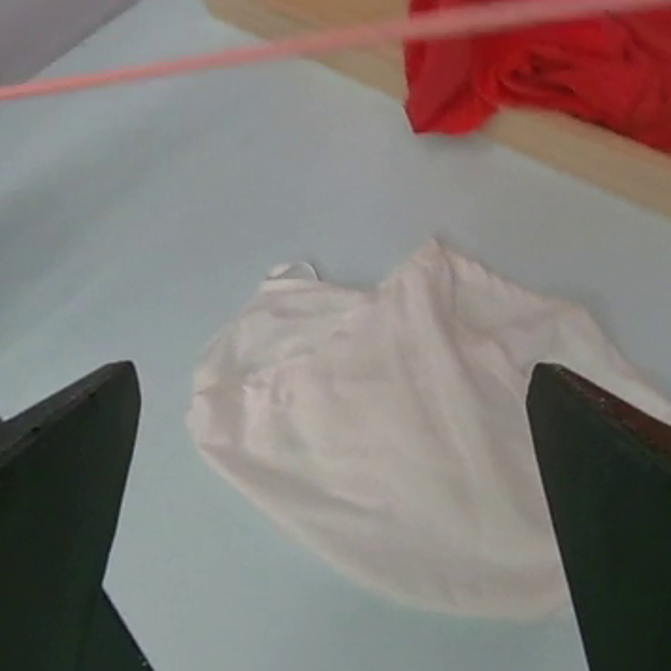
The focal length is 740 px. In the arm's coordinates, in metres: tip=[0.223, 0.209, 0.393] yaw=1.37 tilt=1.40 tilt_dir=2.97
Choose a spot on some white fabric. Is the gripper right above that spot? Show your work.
White fabric: at (364, 413)
Where the gripper would land: (440, 594)
Gap right in the image: about -0.043 m
Gap up in the image: about 0.118 m
Image right, in the arm's axes = (cos(yaw), sin(yaw)) = (cos(1.37), sin(1.37)) = (0.199, 0.980)
Image up, in the arm's axes = (-sin(yaw), cos(yaw)) = (-0.980, 0.199)
Move = gap right * image right + gap up * image up = -0.043 * (0.199, 0.980) + 0.118 * (-0.980, 0.199) = (-0.124, -0.019) m
New position = tip + move = (0.223, 0.209) + (-0.124, -0.019) = (0.099, 0.190) m
Distance to move = sqrt((-0.124)^2 + (-0.019)^2) = 0.125 m
Lined up (within 0.02 m)? 0.125 >= 0.02, so no
